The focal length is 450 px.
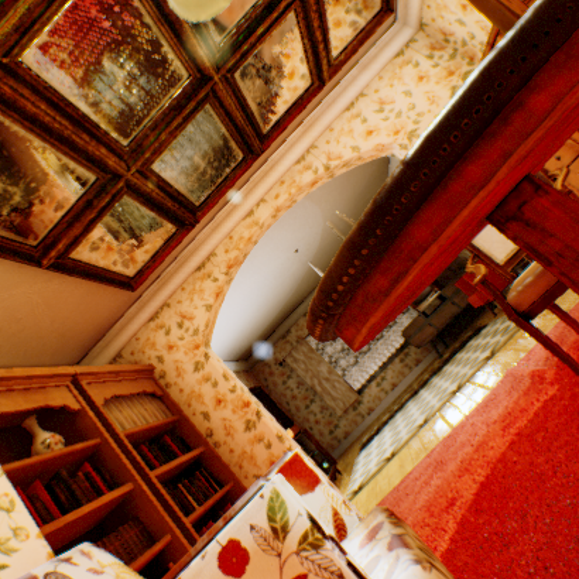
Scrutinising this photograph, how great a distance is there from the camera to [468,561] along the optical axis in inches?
87.6

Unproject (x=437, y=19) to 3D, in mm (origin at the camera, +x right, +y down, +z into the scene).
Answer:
(1481, -2767, 4606)

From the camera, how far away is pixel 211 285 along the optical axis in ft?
16.4

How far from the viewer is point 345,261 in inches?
44.8

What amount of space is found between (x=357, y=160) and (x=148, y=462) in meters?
3.67

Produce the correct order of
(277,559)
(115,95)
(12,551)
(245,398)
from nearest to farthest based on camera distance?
(277,559)
(12,551)
(115,95)
(245,398)

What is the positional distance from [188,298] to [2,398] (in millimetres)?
2436

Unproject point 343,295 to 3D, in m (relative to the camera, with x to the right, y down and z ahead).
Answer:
(0.14, 0.01, 1.23)

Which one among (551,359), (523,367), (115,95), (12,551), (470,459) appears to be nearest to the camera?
(12,551)

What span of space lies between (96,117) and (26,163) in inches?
20.8

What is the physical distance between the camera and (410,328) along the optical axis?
10.5m

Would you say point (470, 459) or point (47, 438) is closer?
point (47, 438)

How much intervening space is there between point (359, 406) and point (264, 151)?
8.14 meters

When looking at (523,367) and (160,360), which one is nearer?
(523,367)

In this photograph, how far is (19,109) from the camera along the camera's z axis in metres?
2.32

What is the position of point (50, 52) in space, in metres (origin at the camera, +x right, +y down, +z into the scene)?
(-1.29, -1.27, 2.24)

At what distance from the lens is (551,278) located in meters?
2.42

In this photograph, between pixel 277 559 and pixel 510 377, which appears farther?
pixel 510 377

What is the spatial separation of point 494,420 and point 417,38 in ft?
13.0

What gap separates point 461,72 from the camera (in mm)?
4803

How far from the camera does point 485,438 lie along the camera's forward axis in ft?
11.3

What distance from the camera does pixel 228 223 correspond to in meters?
5.00

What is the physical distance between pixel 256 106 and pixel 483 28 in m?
2.27
